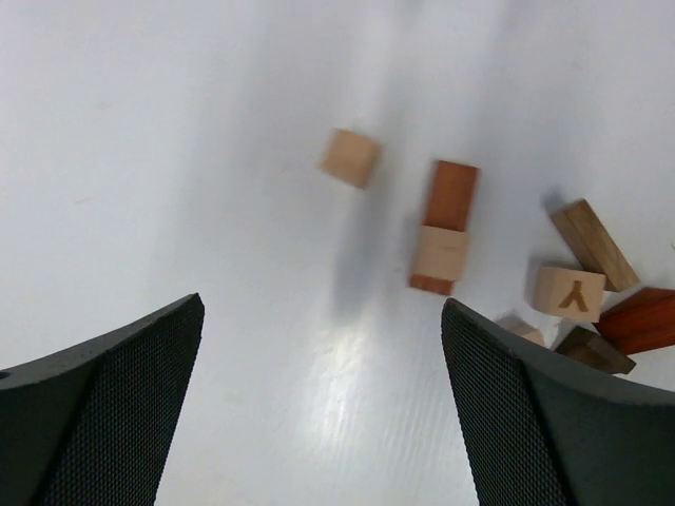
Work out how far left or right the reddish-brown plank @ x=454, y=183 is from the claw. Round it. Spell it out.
Eight centimetres right.
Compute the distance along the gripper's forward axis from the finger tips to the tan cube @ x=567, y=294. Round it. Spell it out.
Six centimetres.
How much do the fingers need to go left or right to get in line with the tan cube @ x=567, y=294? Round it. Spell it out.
Fifteen centimetres right.
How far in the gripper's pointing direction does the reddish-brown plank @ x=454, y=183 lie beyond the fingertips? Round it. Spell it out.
Thirteen centimetres.
